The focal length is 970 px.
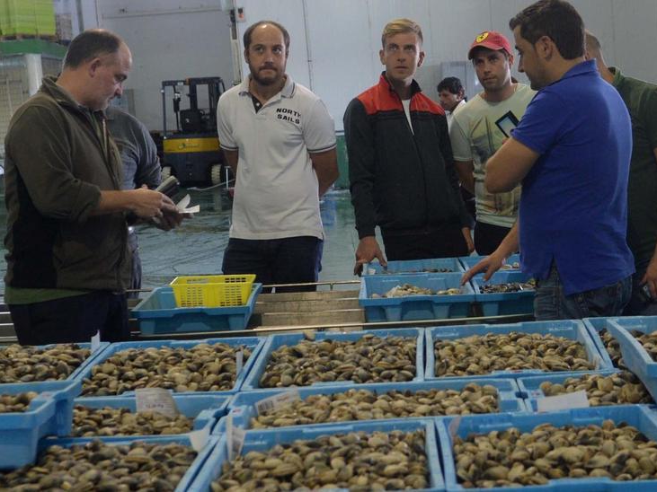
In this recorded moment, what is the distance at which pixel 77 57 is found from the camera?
118 inches

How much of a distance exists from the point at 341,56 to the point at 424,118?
347 inches

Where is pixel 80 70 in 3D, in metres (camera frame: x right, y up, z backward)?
(-0.74, 0.53, -2.99)

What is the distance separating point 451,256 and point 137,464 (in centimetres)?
240

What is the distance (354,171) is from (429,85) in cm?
878

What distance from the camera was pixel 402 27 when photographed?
3.78 m

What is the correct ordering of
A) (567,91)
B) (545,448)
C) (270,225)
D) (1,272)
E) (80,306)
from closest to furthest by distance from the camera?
(545,448) → (567,91) → (80,306) → (270,225) → (1,272)

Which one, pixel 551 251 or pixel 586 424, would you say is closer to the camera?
pixel 586 424

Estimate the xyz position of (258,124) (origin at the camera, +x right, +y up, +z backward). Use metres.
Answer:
(-0.27, 0.47, -3.77)

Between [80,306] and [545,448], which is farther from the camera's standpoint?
[80,306]

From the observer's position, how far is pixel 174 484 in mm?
1732

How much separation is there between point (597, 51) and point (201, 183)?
13.4 metres

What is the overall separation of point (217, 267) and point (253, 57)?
4.55 m

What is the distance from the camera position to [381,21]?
12458mm

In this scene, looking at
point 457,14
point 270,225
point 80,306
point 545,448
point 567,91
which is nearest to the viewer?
point 545,448

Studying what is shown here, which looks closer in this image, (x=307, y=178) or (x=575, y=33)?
(x=575, y=33)

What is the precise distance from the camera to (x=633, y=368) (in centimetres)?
199

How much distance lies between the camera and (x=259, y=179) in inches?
148

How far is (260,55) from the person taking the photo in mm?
3738

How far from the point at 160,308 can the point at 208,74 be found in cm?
1586

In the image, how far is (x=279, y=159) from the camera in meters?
3.77

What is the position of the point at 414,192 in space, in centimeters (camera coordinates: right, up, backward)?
(34, 21, -386)

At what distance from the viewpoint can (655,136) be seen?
2935 mm
